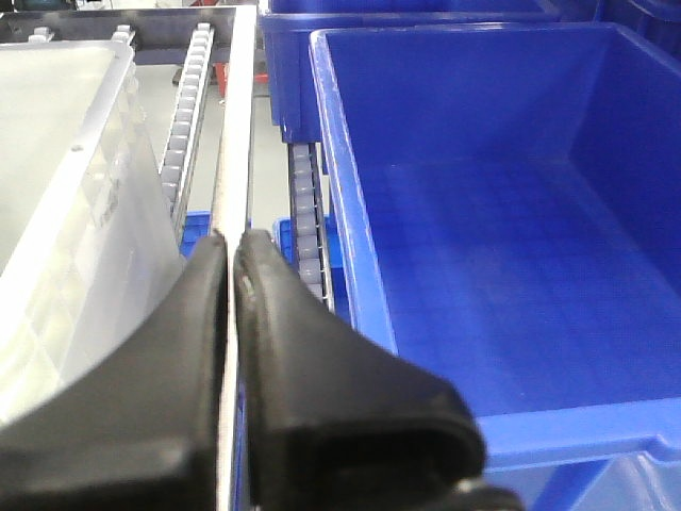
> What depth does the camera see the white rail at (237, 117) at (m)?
0.683m
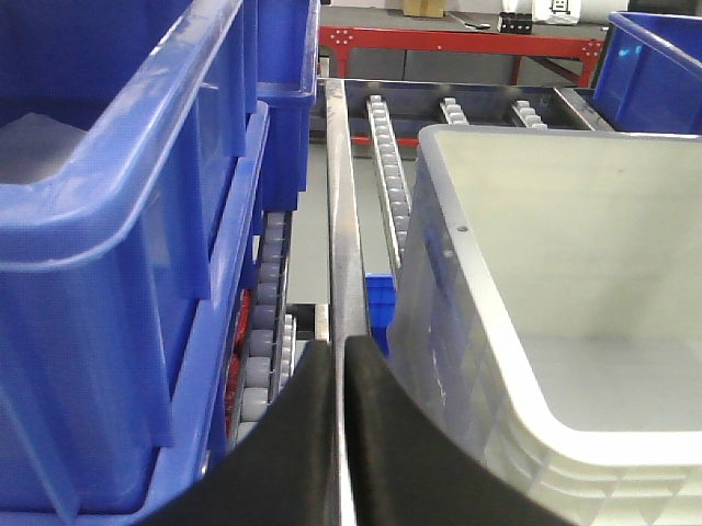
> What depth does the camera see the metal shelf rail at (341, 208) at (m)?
0.654m
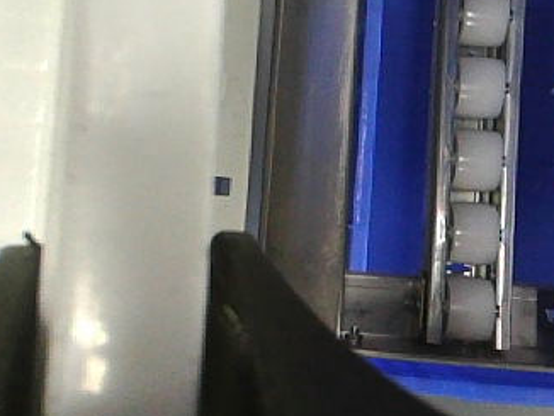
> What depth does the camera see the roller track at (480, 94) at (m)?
0.400m
